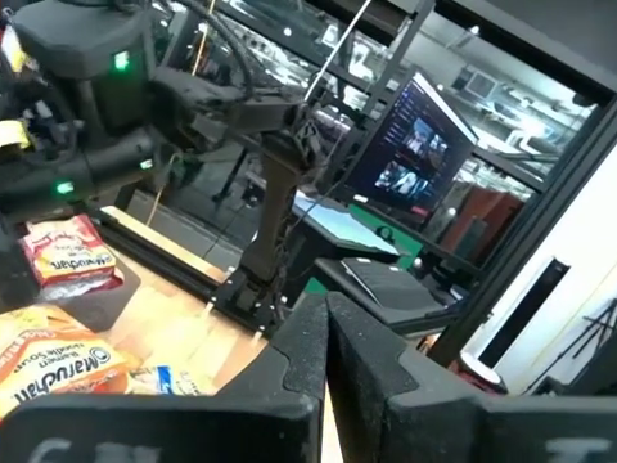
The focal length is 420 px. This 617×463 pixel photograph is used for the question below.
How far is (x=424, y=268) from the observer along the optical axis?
12.460 feet

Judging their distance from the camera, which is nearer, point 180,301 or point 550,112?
point 180,301

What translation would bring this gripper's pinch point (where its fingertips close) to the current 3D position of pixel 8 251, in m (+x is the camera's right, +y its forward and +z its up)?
(-0.164, 0.102, 0.010)

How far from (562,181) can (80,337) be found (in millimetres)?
730

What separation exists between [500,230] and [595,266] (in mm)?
885

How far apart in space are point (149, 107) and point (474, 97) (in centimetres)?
381.4

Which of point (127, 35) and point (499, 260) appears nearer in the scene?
point (127, 35)

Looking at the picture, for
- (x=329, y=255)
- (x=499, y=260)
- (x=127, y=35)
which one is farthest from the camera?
(x=329, y=255)

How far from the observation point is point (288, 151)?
569 mm

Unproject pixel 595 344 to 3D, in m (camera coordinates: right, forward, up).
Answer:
(2.016, 3.025, -0.794)

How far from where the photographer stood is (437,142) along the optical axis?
1.314m

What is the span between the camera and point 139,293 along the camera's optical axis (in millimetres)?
705

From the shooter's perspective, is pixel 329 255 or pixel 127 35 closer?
pixel 127 35

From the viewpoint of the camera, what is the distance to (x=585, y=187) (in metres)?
0.703

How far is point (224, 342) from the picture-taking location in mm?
712

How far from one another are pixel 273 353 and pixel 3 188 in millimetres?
255

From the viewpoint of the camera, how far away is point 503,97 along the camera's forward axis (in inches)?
141.00

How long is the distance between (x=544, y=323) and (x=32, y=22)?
3404 millimetres

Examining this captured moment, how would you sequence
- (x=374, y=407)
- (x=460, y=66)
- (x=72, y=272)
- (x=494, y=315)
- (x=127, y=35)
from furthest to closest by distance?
(x=460, y=66), (x=494, y=315), (x=72, y=272), (x=127, y=35), (x=374, y=407)

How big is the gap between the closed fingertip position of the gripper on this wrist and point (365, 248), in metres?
1.268

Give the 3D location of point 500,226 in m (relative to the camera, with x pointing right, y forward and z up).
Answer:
(1.646, 3.680, 0.037)

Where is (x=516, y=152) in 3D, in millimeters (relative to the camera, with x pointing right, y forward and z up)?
(1739, 3607, 664)

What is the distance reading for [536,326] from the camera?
3014 millimetres

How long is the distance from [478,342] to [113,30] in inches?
129.73

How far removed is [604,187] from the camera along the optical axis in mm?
2801

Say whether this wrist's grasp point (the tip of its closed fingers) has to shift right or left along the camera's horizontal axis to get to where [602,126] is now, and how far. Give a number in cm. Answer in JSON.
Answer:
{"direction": "right", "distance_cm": 45.9}

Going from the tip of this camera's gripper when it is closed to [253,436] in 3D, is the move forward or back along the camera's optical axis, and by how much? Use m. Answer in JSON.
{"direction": "back", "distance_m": 0.074}
